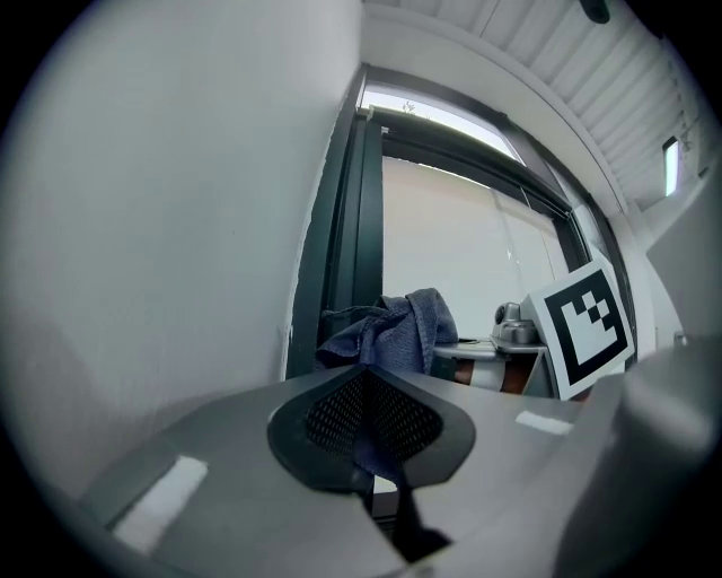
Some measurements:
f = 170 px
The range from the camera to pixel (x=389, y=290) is 28.1 cm.
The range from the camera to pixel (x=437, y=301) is 12.4 cm.
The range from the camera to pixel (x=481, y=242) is 35.1 cm.
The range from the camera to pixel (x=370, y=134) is 27.8 cm.
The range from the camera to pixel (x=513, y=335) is 8.8 cm.
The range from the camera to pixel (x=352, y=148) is 25.0 cm.
